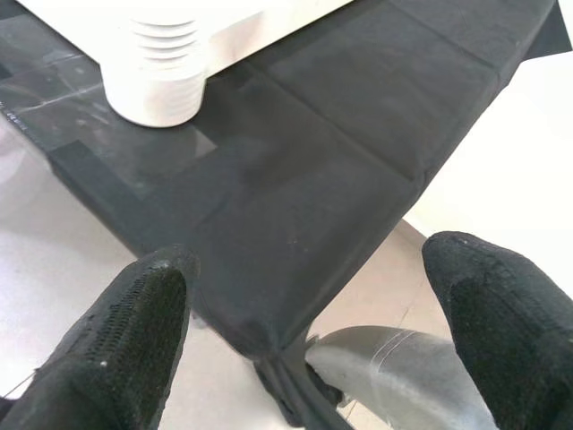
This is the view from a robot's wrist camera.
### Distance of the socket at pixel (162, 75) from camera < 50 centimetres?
yes

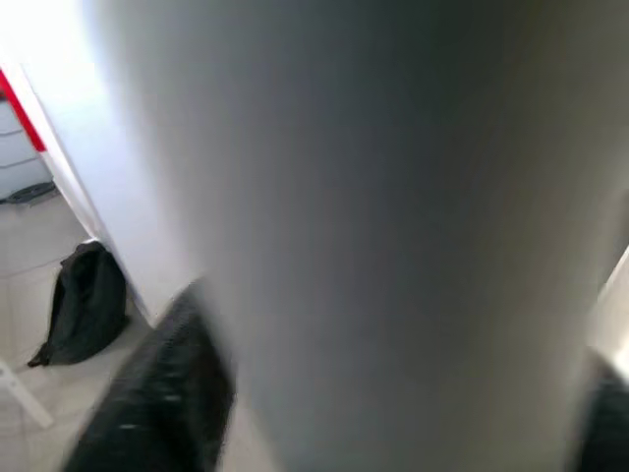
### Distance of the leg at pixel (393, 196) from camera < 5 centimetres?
no

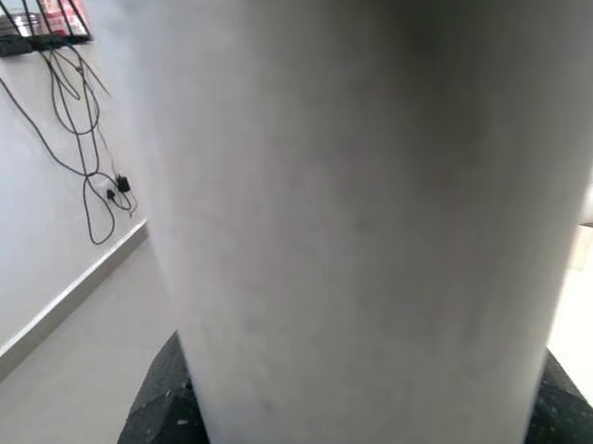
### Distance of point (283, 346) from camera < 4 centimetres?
no

